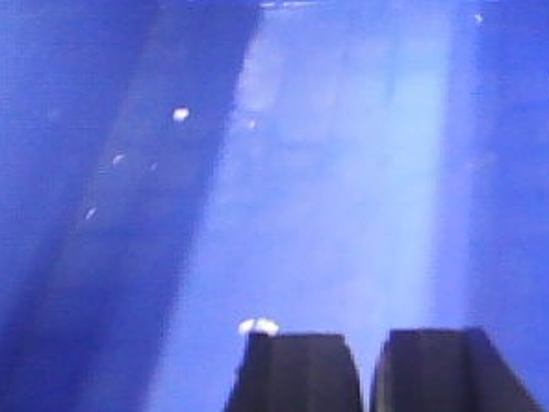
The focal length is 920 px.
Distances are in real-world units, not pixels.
Q1. Report the point-to-point distance between pixel x=321, y=160 and pixel x=408, y=192. A rough figure will do.
A1. It comes to 5 cm.

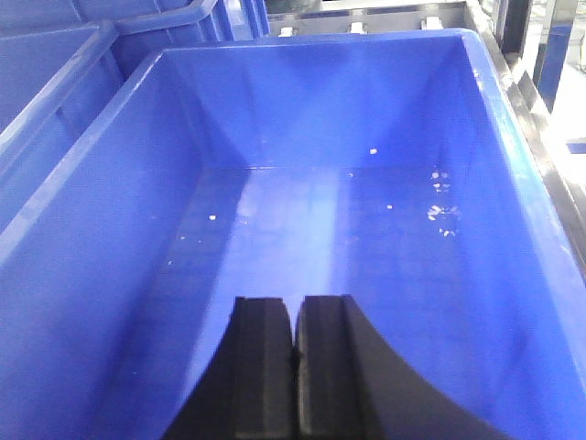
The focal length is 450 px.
Q2. Report the point-to-point distance between pixel x=483, y=342 and pixel x=124, y=388. A rough figure will do.
A2. It comes to 31 cm.

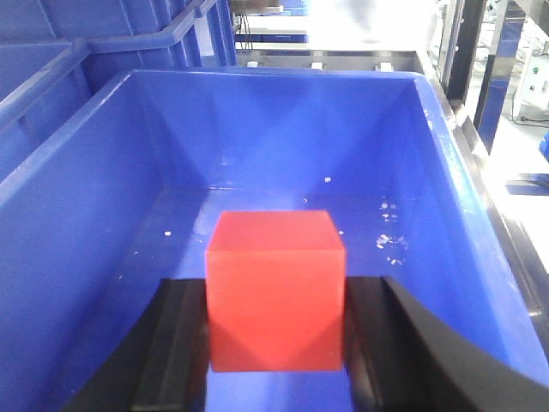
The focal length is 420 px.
Q3. Report the point-to-point distance between pixel x=260, y=292 and pixel x=186, y=293. A rough figure will do.
A3. It comes to 2 cm.

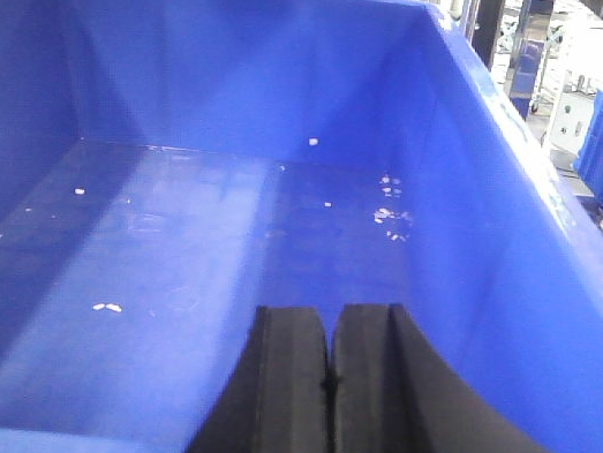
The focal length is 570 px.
Q4. Report the point-to-point distance between pixel x=304, y=148 and pixel x=356, y=231. A rough figure will do.
A4. It comes to 13 cm.

